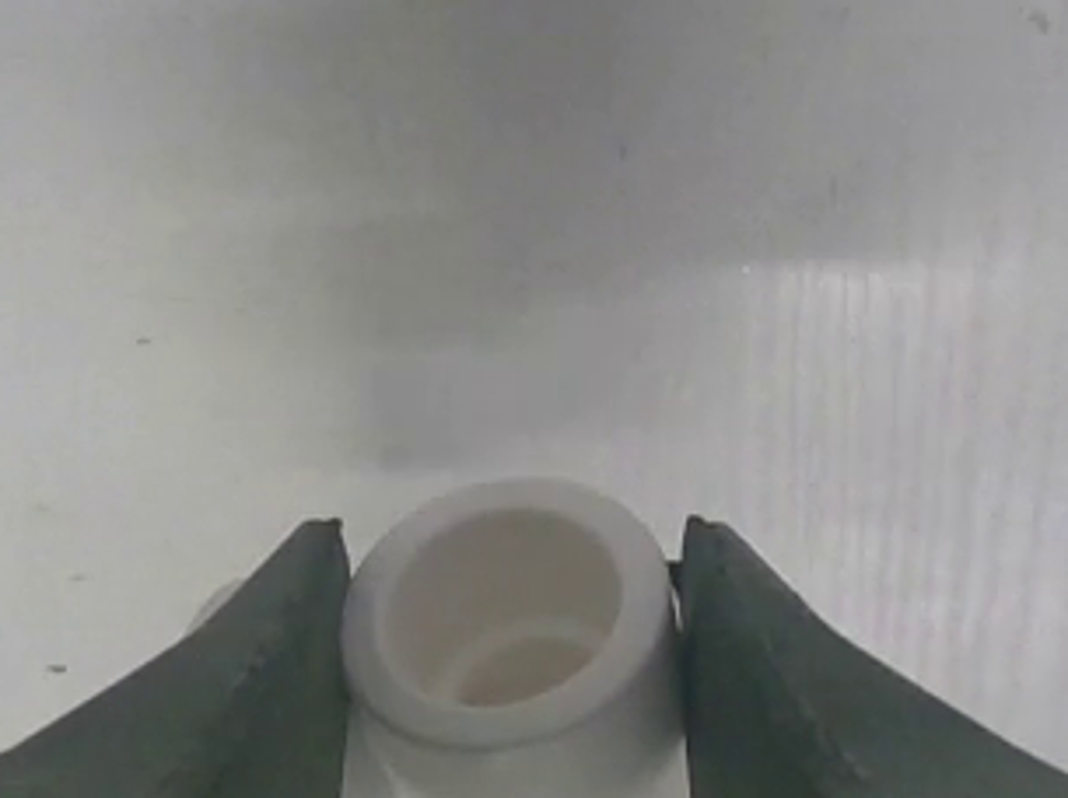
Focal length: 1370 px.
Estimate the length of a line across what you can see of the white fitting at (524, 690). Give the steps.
True span ≈ 3.0 cm
Edges: (357, 701), (678, 681)
Span in pixels = sqrt((678 - 357)^2 + (701 - 681)^2) = 322 px
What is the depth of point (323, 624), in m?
0.120
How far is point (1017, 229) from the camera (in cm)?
17.1
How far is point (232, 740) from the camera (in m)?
0.087
